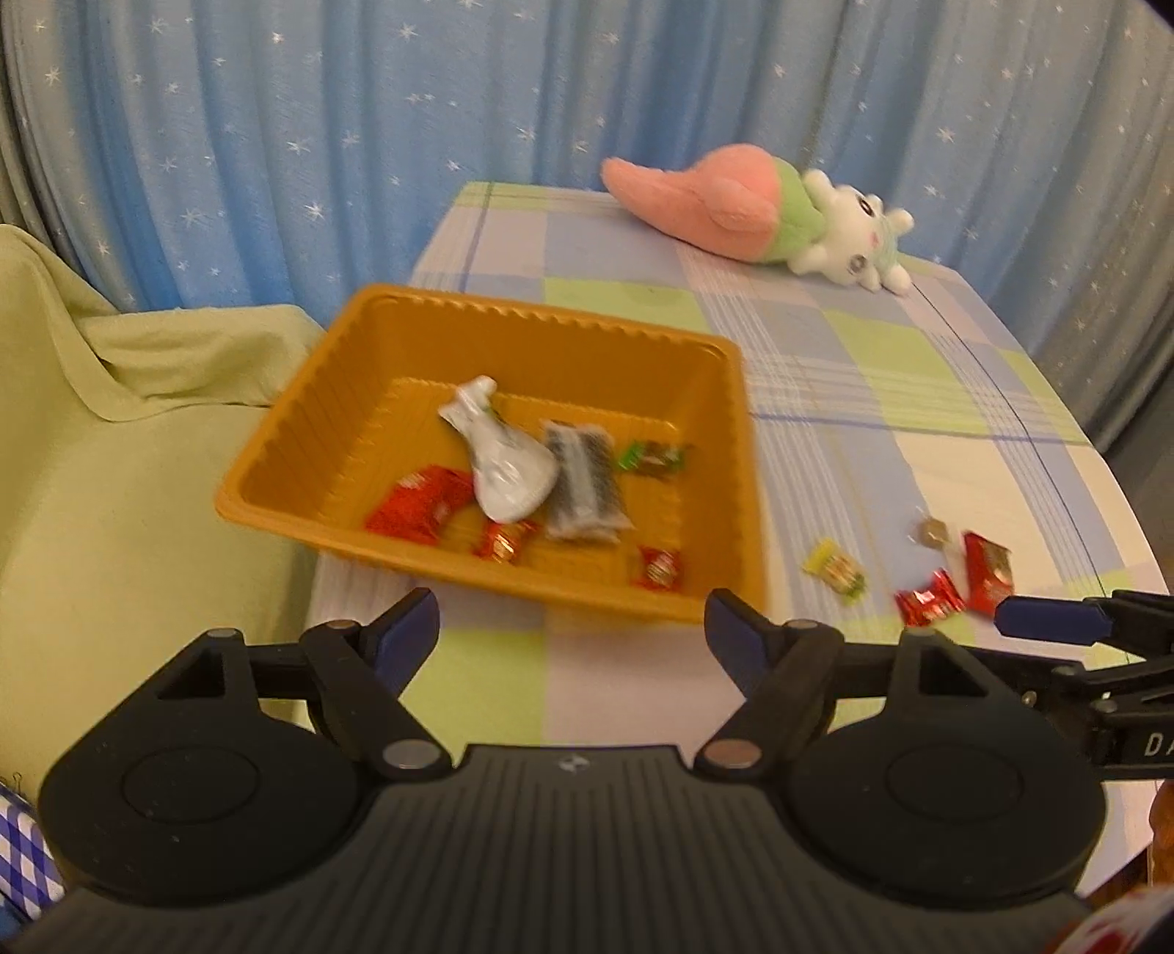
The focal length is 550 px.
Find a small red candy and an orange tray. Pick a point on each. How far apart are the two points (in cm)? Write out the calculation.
Small red candy: at (430, 494), depth ≈ 29.6 cm
Orange tray: at (356, 422), depth ≈ 34.5 cm
Gap in the image plane ≈ 7.9 cm
Depth gap = 34.5 - 29.6 = 4.9 cm
Total distance = √(gap in the image plane² + depth gap²) = √(7.9² + 4.9²) = 9.3 cm
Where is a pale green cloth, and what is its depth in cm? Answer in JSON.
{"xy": [124, 415], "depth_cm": 75.8}
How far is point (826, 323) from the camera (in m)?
0.514
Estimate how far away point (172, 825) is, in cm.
3.8
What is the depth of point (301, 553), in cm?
65.9
